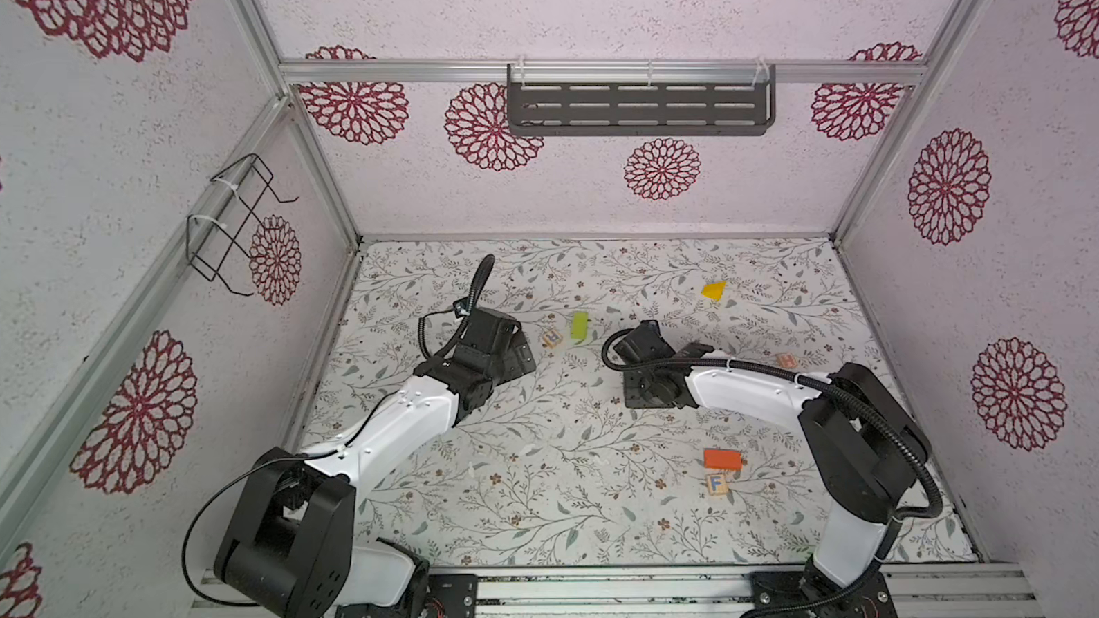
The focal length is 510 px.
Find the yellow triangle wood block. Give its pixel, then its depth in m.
(716, 291), 1.121 m
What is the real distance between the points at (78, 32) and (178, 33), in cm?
16.5
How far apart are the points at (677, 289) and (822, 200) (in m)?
0.415
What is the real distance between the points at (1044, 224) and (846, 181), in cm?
45.8
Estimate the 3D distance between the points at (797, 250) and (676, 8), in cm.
62.4
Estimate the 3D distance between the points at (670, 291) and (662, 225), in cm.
20.8
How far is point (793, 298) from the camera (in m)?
1.126
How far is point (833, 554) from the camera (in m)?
0.622
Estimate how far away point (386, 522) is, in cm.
83.3
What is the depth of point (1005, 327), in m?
0.821
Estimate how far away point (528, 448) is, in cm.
91.4
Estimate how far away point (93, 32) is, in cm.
59.9
